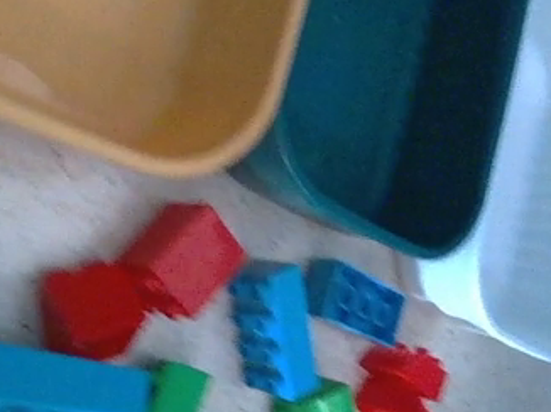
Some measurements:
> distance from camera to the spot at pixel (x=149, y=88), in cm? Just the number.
27.9
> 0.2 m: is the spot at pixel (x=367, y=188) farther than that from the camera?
Yes
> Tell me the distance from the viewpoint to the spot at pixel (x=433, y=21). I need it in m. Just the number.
0.411
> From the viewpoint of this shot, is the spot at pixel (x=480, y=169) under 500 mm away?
Yes
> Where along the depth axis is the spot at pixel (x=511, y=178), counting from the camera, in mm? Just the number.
496
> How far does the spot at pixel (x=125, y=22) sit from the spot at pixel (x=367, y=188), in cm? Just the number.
17.1
